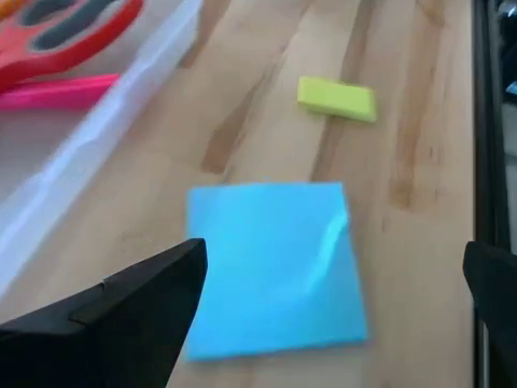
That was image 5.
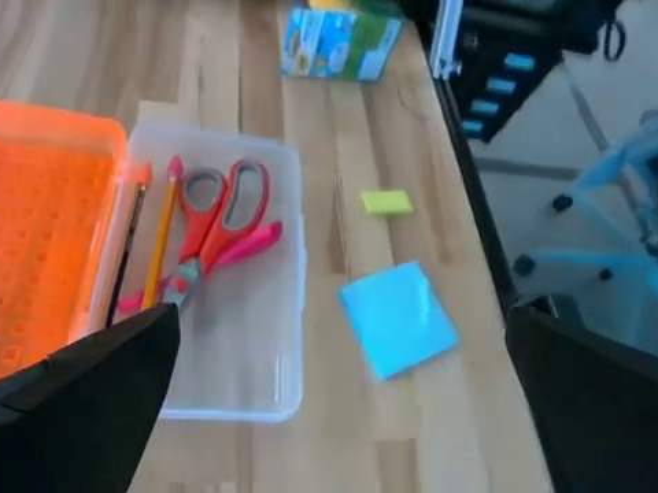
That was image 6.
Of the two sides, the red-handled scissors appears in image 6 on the left.
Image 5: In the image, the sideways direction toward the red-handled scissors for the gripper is left.
